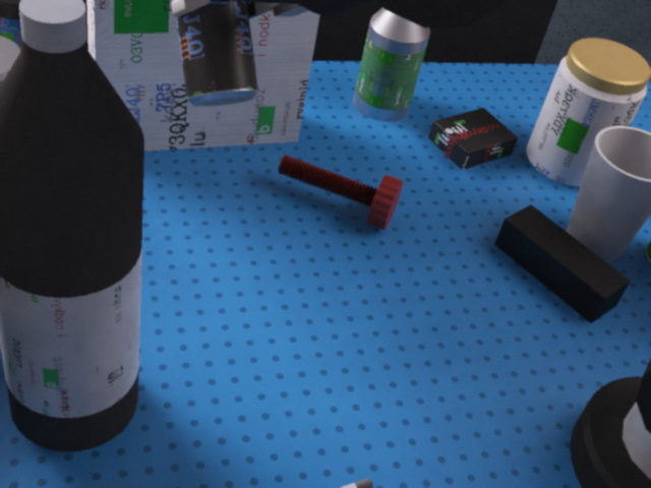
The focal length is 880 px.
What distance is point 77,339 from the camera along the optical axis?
51.8 cm

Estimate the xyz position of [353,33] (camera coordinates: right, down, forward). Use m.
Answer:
(0.040, -0.303, 1.267)

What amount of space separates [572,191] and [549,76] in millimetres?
218

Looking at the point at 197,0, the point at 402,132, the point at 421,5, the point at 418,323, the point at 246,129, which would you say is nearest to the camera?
the point at 421,5

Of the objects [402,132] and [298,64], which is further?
[402,132]

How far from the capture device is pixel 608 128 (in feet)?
2.603

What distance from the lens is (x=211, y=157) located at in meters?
0.847

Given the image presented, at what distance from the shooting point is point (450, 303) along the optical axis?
2.482 feet

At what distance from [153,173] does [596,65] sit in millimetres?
429

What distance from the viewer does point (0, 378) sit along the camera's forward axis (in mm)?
629

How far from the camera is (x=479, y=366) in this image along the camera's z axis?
2.331 feet

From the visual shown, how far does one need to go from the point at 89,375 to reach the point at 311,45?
396 mm

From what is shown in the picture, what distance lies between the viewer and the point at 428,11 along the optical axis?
0.438 metres

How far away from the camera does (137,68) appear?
2.528ft

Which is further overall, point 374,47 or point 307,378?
point 374,47

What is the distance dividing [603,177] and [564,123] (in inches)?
4.49

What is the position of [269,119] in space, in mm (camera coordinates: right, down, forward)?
(-55, -121, 855)
